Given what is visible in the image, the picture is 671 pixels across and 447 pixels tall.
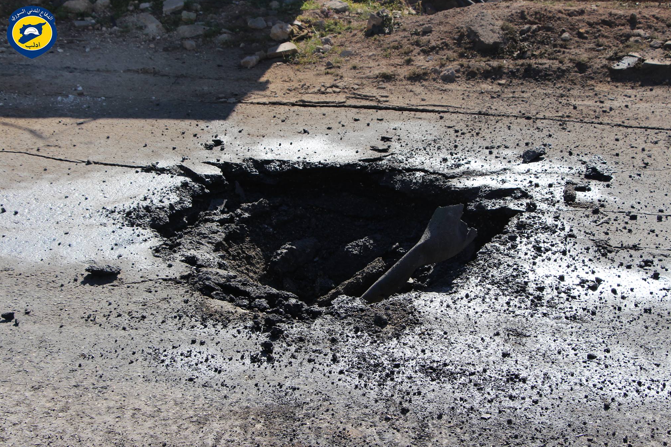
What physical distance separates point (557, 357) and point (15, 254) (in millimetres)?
3917

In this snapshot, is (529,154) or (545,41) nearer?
(529,154)

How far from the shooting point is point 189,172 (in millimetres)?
4765

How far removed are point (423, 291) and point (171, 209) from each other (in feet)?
7.17

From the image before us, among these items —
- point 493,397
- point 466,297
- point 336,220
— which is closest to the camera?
point 493,397

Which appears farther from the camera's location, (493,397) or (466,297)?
(466,297)

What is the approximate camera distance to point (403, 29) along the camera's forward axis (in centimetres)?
802

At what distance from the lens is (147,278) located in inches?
146

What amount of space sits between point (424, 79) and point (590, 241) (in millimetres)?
3689

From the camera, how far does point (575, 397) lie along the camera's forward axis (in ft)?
9.48

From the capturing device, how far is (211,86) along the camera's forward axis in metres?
6.87

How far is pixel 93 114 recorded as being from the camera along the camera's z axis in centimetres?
599

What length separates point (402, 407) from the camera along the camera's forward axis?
112 inches

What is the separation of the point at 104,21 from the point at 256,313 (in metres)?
6.89

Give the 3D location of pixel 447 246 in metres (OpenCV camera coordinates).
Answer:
(0.83, 0.17, 3.84)

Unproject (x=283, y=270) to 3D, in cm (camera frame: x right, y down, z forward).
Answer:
(-42, 39, 427)

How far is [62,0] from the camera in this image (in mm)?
8521

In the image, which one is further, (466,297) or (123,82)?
(123,82)

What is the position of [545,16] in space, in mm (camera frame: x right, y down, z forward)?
(3002, -2956, 7430)

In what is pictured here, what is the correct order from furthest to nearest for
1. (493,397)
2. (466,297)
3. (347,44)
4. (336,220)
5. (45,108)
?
1. (347,44)
2. (45,108)
3. (336,220)
4. (466,297)
5. (493,397)

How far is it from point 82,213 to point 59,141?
1.50 m

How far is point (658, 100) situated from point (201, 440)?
606 centimetres

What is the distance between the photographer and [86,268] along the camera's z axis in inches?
151
